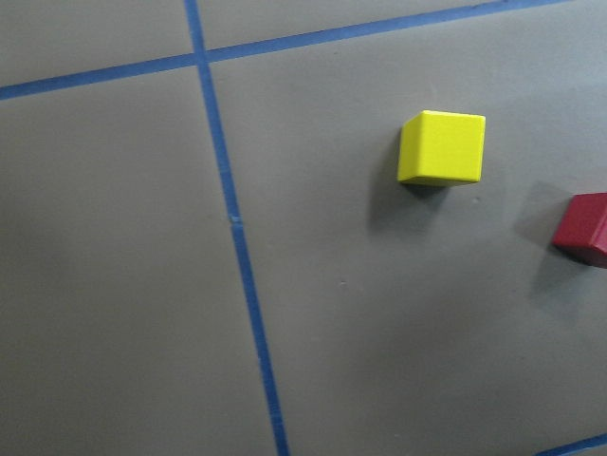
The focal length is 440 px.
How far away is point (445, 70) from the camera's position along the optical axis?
1.233ft

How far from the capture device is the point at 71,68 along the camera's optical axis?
1.130ft

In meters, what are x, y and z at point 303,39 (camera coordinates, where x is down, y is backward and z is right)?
(-0.157, -0.363, 0.000)

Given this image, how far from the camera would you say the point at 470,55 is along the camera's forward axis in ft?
1.24

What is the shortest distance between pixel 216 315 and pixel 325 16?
10.31 inches

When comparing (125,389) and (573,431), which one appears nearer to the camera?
(125,389)

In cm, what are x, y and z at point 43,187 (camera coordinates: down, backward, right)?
(-3.4, -34.4, -20.4)

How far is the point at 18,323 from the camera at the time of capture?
0.34 metres

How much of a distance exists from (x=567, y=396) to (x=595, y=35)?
12.69 inches

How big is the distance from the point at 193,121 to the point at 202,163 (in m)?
0.04

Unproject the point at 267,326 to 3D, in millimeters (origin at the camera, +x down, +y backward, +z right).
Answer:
(79, -364, -30)

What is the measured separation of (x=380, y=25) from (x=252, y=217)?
19.3 centimetres

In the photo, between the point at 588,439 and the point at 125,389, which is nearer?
the point at 125,389

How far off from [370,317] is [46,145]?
294 millimetres

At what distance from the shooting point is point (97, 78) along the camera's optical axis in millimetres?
347

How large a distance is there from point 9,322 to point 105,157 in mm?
149

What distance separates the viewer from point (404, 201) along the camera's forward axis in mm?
374

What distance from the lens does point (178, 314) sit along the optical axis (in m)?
0.36

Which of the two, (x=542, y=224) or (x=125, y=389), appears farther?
(x=542, y=224)

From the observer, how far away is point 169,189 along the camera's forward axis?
1.162 ft

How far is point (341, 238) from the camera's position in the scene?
0.37m
